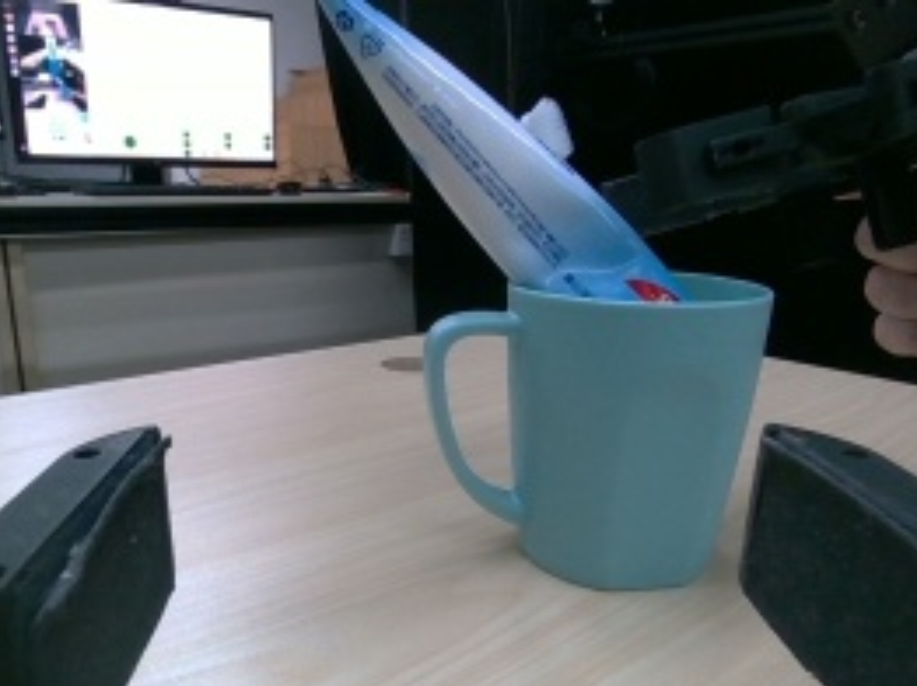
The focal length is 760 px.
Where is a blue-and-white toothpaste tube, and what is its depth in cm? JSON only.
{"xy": [565, 246], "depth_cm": 26.0}
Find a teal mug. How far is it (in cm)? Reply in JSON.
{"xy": [631, 379], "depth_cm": 23.8}
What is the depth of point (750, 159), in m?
0.232
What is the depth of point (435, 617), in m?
0.247
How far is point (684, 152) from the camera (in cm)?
23.3
